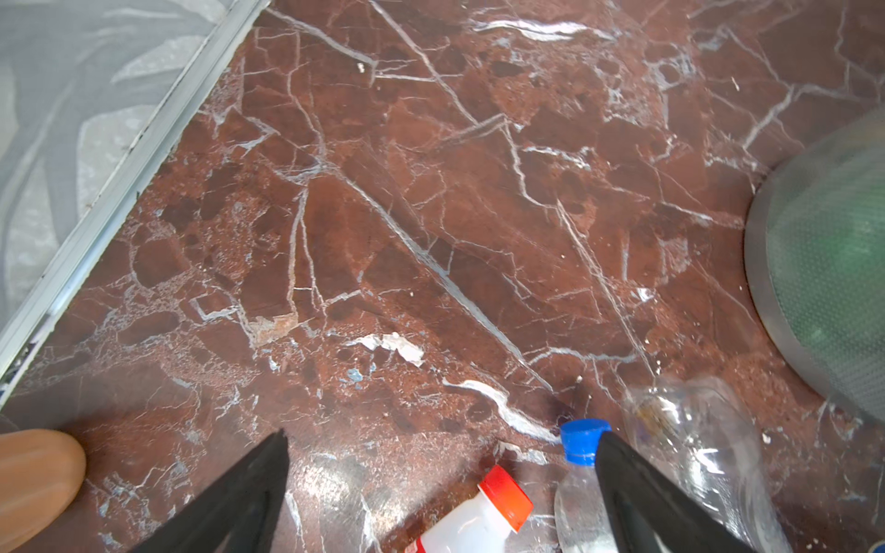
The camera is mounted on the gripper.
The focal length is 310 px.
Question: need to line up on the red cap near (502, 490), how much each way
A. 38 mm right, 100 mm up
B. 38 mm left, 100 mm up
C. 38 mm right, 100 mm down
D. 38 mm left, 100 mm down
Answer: C

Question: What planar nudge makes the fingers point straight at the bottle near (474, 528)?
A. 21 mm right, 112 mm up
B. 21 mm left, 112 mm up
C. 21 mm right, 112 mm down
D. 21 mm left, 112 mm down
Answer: C

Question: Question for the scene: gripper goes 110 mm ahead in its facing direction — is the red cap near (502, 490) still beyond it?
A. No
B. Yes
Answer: A

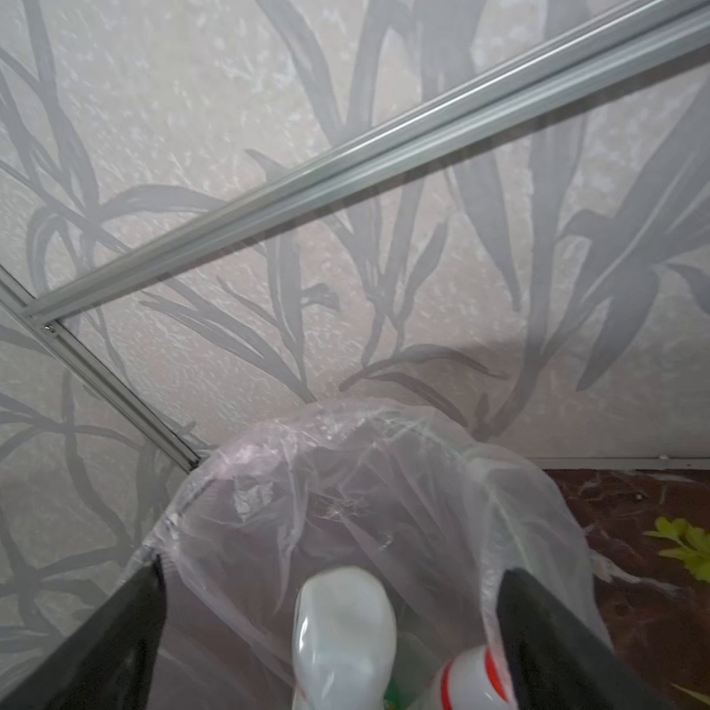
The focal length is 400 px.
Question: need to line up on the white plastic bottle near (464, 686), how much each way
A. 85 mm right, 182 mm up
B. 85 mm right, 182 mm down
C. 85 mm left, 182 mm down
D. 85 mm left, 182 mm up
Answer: B

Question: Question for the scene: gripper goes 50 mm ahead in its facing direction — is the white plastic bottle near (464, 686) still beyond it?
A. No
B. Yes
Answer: B

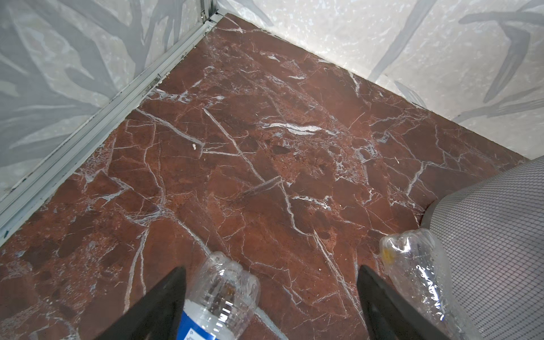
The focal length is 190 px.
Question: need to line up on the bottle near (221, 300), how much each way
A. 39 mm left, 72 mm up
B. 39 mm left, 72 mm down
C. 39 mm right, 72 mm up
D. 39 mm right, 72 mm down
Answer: B

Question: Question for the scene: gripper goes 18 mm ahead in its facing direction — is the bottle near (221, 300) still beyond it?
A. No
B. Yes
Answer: B

